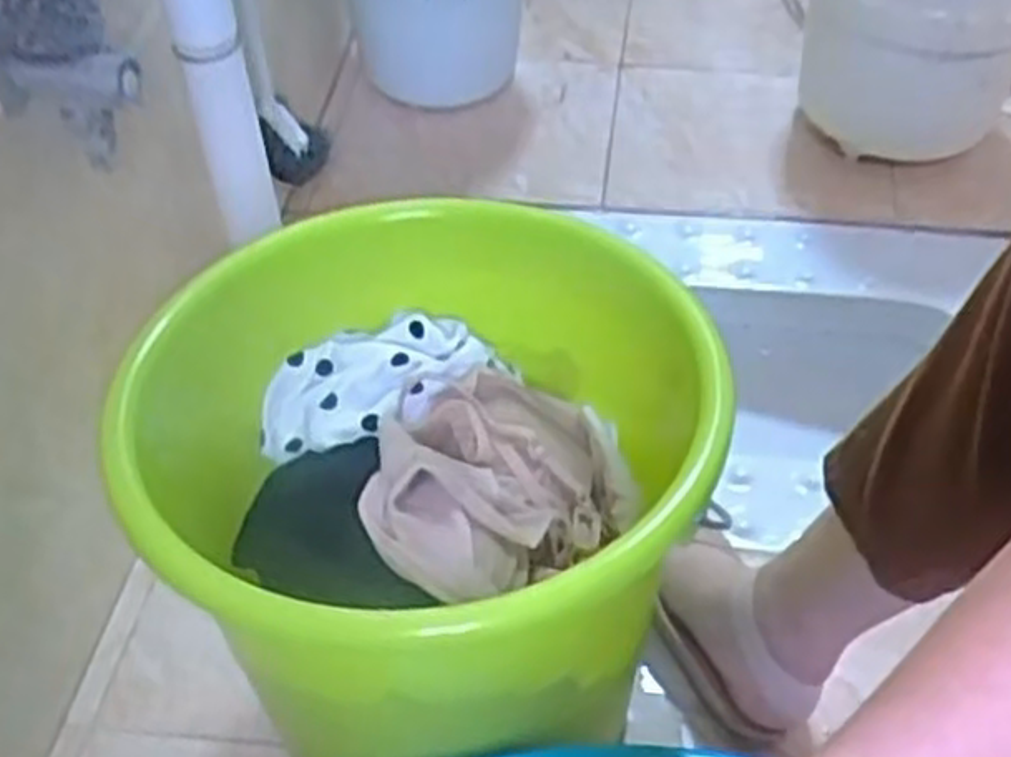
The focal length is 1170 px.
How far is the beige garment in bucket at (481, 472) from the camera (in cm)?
67.1
